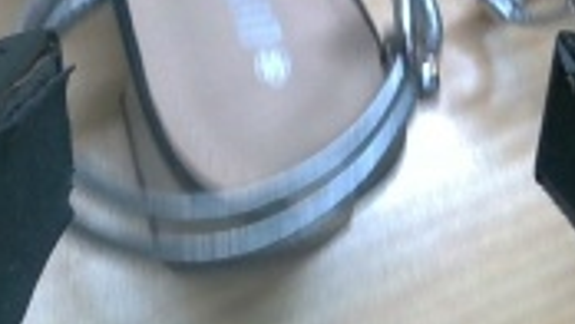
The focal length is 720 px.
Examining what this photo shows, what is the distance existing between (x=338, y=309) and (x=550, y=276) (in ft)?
0.195

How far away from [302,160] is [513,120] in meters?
0.100

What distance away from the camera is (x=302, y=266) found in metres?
0.182

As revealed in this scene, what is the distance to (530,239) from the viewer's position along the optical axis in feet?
0.653

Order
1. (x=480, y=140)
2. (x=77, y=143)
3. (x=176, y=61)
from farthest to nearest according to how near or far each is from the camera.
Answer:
(x=480, y=140) > (x=77, y=143) > (x=176, y=61)

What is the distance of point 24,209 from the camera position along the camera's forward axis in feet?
0.279

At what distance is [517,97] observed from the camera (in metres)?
0.216

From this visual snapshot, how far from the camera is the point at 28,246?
0.086m

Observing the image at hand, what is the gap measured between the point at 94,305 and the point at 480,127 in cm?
11.7

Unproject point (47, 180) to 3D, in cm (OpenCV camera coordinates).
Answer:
(-3.0, 0.2, 9.0)

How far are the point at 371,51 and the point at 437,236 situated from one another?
0.064 meters

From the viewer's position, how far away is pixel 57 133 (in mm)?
92

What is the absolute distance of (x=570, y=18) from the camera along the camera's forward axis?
23.2 cm

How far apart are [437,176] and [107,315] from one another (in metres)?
0.094

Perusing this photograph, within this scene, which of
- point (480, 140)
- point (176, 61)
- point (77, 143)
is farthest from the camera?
point (480, 140)

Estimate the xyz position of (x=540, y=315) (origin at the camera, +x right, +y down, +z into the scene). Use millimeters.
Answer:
(65, 39, 191)

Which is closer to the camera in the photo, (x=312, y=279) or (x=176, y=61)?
(x=176, y=61)

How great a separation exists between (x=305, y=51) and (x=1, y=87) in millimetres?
75

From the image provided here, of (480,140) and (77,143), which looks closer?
(77,143)

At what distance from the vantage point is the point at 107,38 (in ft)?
0.636

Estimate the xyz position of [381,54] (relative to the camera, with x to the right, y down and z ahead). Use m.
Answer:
(0.020, -0.023, 0.151)

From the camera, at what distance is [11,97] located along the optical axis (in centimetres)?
8.3
